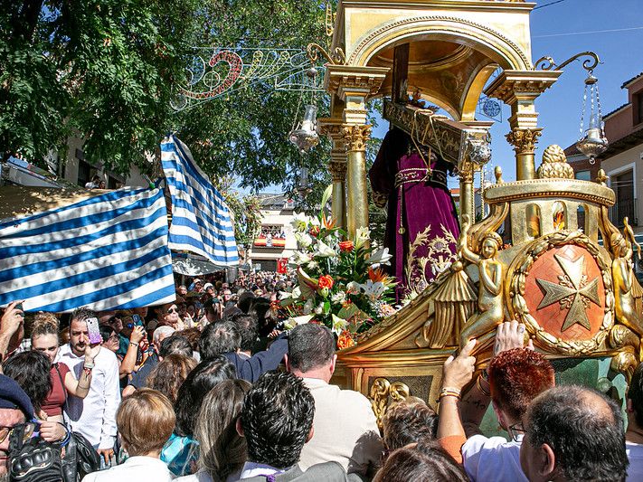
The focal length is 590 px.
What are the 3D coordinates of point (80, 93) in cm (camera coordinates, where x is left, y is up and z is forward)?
(477, 291, 1157)

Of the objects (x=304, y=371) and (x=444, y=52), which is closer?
(x=304, y=371)

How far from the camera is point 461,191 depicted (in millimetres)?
7035

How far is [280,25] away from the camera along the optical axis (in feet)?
61.1

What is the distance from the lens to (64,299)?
22.0 feet

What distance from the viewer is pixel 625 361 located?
11.9 feet

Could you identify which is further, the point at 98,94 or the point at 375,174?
the point at 98,94

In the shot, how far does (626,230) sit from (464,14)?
113 inches

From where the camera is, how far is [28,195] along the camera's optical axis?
892cm

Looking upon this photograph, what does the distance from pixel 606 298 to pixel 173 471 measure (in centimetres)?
277

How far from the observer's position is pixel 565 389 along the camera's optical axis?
6.54ft

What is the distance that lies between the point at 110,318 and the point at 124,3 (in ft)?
16.9

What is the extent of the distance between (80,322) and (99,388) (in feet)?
2.20

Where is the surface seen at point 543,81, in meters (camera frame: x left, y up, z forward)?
(-2.16, 1.55, 5.73)

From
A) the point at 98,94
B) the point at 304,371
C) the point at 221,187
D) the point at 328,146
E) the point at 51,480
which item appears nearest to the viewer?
the point at 51,480

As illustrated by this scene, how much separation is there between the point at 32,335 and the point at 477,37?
4837 millimetres

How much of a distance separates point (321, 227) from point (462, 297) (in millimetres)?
2385

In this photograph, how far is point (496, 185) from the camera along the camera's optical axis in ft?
12.4

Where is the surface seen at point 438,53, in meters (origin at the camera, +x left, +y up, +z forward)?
(-1.50, 2.42, 7.60)

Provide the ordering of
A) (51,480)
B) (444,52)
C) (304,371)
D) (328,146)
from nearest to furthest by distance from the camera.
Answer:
(51,480)
(304,371)
(444,52)
(328,146)

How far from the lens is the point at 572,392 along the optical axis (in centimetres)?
196

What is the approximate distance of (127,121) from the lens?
10.5 m
